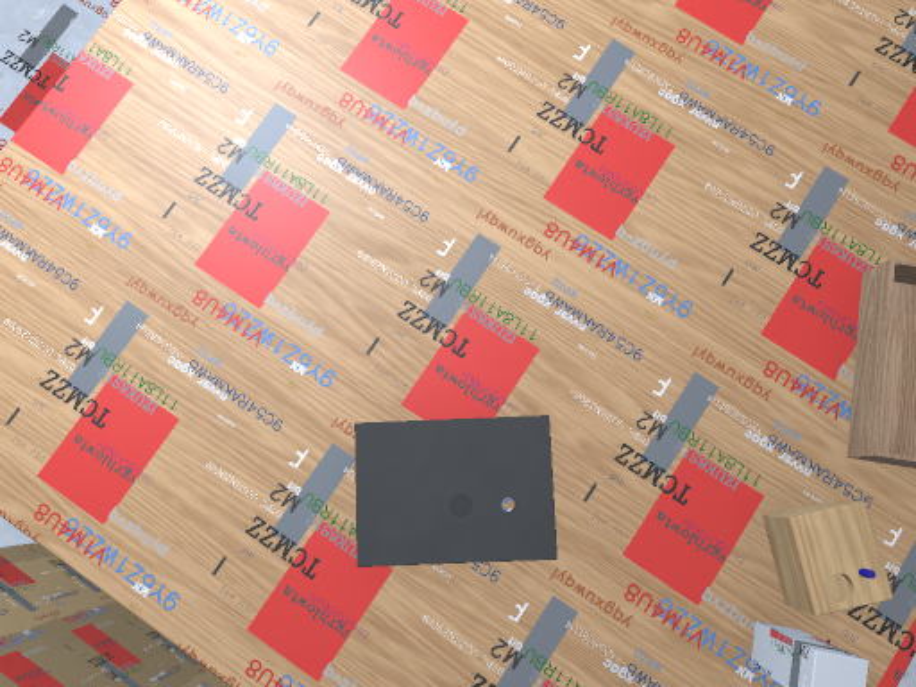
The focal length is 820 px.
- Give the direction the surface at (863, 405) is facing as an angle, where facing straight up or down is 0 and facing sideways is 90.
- 90 deg
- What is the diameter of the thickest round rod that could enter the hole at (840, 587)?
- 2.3 cm
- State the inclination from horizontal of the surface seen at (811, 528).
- 0 deg
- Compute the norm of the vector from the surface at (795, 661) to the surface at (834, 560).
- 9.3 cm
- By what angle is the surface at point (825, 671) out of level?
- 0 deg
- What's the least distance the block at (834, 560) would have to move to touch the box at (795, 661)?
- 2.0 cm
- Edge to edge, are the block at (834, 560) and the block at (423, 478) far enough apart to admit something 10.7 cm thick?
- Yes
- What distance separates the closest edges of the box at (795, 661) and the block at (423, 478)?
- 18.8 cm
